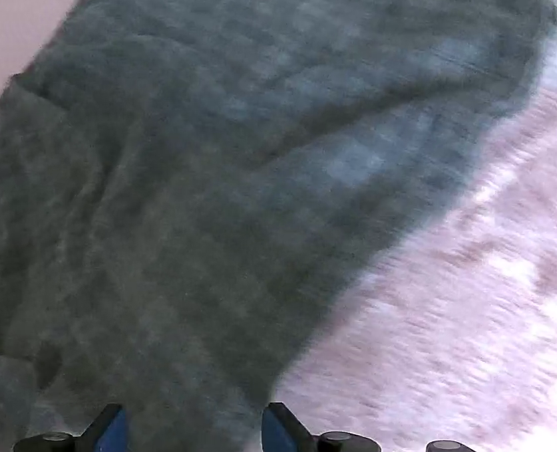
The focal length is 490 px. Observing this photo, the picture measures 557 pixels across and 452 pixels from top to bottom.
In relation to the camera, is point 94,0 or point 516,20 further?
point 94,0

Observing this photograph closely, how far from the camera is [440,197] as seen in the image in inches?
6.73

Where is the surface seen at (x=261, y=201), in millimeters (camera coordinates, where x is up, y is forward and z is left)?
(10, 210, 7)

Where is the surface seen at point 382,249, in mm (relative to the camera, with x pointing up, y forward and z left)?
(-8, 171, -37)

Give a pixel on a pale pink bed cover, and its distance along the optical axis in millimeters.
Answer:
(524,334), 142 millimeters

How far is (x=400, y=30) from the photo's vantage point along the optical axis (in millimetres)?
208

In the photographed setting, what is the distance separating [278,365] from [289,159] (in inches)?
3.48

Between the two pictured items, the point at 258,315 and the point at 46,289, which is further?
the point at 46,289

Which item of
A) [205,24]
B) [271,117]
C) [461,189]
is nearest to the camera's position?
[461,189]

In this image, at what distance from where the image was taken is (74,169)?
0.290 meters

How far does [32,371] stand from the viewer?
0.757 feet

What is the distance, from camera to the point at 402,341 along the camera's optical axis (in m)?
0.161

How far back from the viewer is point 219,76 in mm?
264

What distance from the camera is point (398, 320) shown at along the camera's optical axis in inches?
6.52

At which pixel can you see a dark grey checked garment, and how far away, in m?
[191, 181], 0.241 m

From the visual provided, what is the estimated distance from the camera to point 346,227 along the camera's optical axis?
0.182 m

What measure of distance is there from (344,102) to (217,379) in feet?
0.416

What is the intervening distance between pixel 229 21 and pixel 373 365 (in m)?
0.210

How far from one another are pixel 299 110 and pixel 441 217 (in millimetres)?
86
